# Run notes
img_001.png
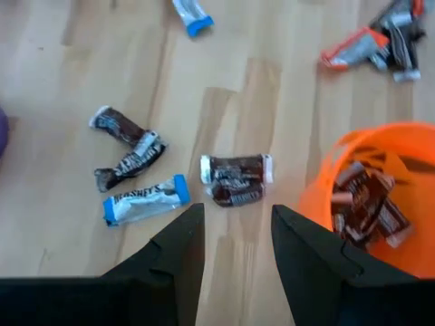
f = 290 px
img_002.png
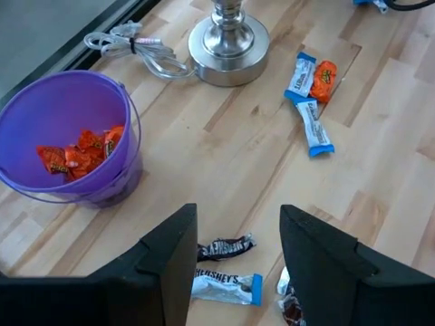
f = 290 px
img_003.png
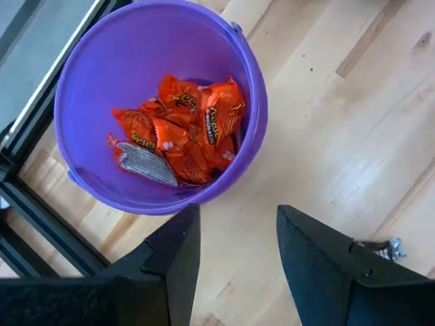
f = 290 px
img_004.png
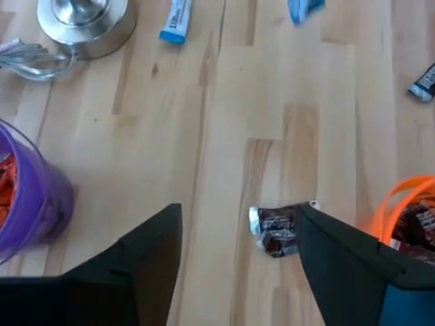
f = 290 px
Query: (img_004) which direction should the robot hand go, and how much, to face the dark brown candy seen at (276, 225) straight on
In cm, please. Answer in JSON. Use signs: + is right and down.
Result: {"right_cm": 5.9, "down_cm": 11.4}
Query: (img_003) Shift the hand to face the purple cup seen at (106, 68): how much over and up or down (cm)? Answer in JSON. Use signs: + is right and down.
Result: {"right_cm": -9.6, "down_cm": -4.9}
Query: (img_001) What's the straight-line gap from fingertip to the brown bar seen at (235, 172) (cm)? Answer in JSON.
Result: {"estimate_cm": 20.7}
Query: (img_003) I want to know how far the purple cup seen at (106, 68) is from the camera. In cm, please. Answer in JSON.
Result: {"estimate_cm": 23.5}
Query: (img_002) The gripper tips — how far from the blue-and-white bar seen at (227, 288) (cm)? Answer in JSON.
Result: {"estimate_cm": 22.9}
